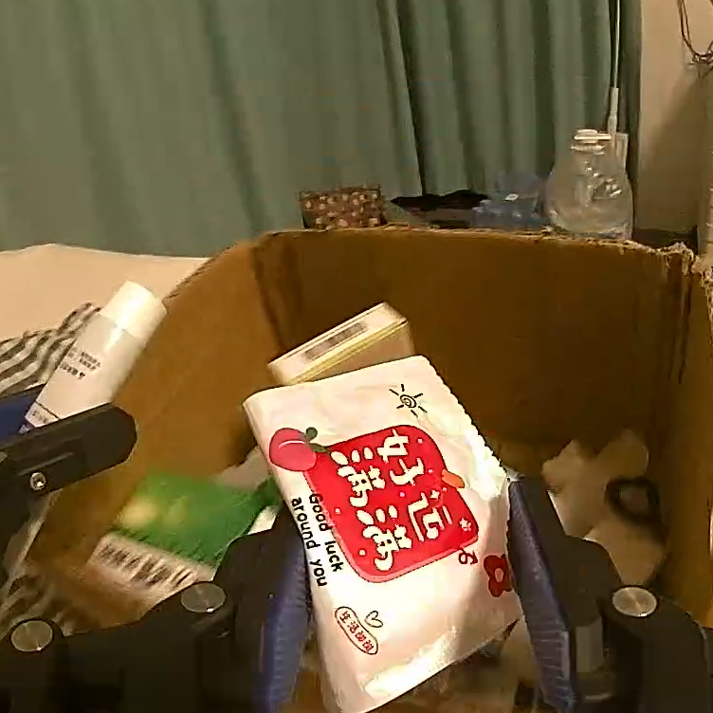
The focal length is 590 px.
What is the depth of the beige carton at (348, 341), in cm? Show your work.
Physical size ≈ 7.4 cm
Endpoints: (273, 361), (409, 326)
Apparent size = √((409 - 273)² + (361 - 326)²) = 140 px
Depth = focal length × physical size / apparent size = 590 × 7.4 / 140 = 31.2 cm
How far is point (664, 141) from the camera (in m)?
1.782
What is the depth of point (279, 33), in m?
1.447
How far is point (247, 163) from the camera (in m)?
1.405
